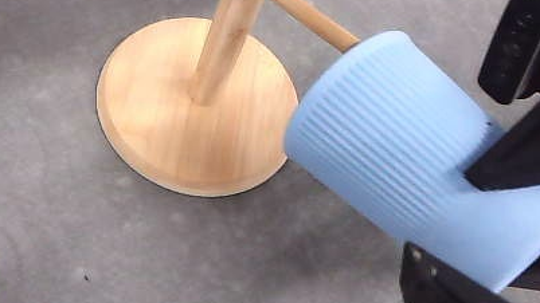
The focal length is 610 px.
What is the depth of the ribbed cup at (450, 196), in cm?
24.1
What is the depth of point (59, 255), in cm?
38.2
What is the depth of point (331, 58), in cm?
51.0
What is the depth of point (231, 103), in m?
0.452
